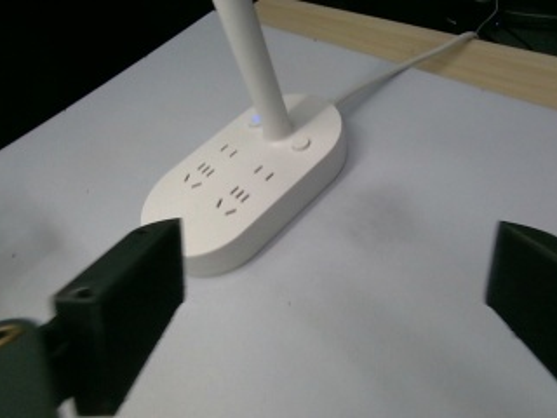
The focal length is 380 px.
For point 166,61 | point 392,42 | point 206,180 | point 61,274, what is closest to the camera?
point 206,180

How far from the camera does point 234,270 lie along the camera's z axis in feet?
0.90

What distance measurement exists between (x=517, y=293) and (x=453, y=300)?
145 millimetres

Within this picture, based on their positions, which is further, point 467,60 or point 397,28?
point 397,28

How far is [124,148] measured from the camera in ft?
1.33

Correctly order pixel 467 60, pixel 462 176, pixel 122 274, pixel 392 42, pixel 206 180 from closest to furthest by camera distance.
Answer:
pixel 122 274 → pixel 462 176 → pixel 206 180 → pixel 467 60 → pixel 392 42

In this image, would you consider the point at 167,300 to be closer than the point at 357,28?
Yes

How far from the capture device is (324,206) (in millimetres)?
286

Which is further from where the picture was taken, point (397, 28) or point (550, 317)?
point (397, 28)

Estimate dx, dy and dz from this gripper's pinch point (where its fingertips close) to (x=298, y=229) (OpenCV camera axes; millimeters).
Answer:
(1, 8, 168)

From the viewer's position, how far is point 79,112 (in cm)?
48.3

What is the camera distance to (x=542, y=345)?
0.08 meters

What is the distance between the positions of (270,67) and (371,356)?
194 millimetres

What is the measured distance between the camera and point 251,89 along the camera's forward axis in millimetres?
265

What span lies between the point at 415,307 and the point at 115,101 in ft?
1.39

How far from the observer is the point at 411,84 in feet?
1.13

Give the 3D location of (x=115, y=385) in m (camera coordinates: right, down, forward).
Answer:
(-0.029, 0.031, 0.068)

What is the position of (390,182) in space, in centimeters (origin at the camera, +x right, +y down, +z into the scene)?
(8.5, -2.0, 28.2)

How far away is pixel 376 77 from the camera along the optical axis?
0.35 meters

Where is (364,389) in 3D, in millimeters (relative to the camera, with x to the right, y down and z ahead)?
(47, 98, 202)

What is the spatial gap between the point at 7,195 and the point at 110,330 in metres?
0.43

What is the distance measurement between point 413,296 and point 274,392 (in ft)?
0.32

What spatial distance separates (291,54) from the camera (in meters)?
0.43

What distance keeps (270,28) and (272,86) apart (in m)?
0.27

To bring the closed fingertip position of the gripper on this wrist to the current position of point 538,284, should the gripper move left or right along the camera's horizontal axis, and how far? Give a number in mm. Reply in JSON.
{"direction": "right", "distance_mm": 40}

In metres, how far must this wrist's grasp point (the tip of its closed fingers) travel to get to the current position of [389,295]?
0.14

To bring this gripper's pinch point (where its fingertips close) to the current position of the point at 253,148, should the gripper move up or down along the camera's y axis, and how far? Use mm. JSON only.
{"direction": "up", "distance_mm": 54}
